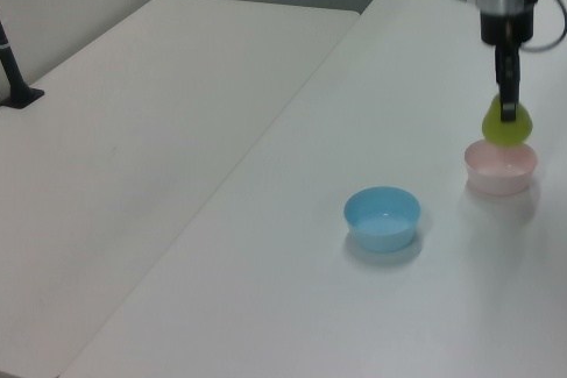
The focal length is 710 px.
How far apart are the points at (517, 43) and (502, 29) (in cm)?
3.1
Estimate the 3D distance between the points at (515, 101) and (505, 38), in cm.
9.4
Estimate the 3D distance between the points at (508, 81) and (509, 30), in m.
0.071
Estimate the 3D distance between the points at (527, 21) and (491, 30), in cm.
5.1
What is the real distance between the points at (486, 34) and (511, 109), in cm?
12.4
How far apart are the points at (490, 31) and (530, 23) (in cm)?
5.5
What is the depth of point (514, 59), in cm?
100.9
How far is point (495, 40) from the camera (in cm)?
100.3
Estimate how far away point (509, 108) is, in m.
1.061
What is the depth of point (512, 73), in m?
0.996
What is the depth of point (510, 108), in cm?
106.0
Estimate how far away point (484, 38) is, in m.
1.018
